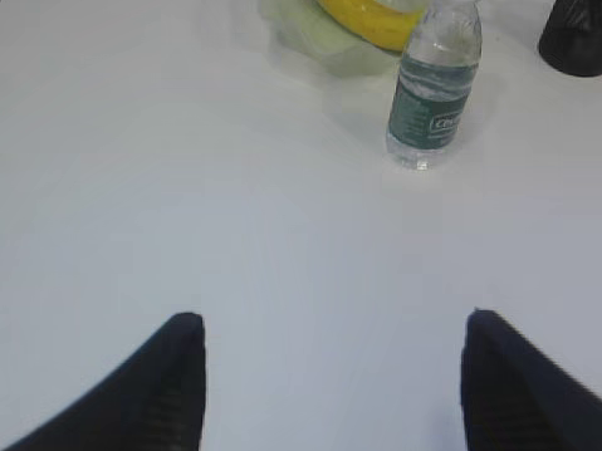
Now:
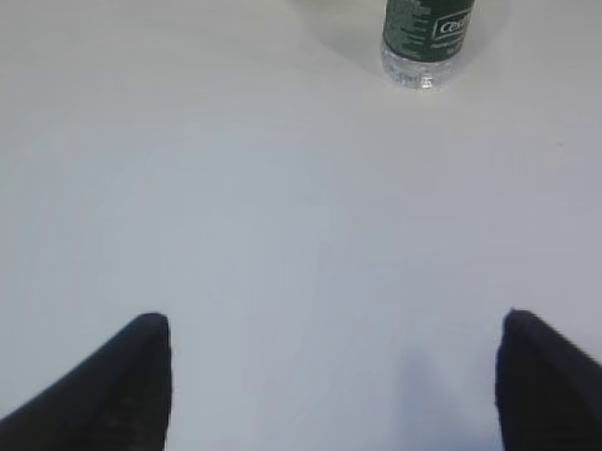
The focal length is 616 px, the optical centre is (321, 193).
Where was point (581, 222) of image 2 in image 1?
[544, 296]
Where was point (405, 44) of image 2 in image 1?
[406, 133]
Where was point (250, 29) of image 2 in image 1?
[276, 106]
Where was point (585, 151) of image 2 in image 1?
[553, 235]
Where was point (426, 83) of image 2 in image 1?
[422, 165]
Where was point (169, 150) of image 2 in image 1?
[200, 207]
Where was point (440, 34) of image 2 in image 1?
[435, 128]
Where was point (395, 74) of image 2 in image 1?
[396, 156]
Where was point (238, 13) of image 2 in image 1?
[266, 91]
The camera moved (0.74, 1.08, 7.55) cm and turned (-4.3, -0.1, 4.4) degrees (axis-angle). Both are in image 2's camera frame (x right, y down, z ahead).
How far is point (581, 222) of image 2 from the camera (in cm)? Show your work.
In image 1: (544, 296)
Lens distortion: small
With the camera's turn undone = (544, 296) rotated by (4.3, 0.1, -4.4) degrees = (549, 232)
Shift in x = 549 - 581 = -32 px
Pixels from centre = 549 - 321 = 228 px
Depth = (focal length * move right - pixels from centre * move ahead) / shift = (616 * 0.74 - 228 * 7.55) / (-32) = (455.84 - 1721.4) / (-32) = -1265.56 / (-32) = 39.5 cm
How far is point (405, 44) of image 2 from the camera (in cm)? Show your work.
In image 1: (406, 133)
Lens distortion: small
With the camera's turn undone = (406, 133) rotated by (4.3, 0.1, -4.4) degrees = (401, 79)
Shift in y = 79 - 44 = 35 px
Pixels from centre = 79 - 193 = -114 px
Depth = (focal length * move down - pixels from centre * move ahead) / shift = (616 * 1.08 - (-114) * 7.55) / 35 = (665.28 - (-860.7)) / 35 = 1525.98 / 35 = 43.6 cm
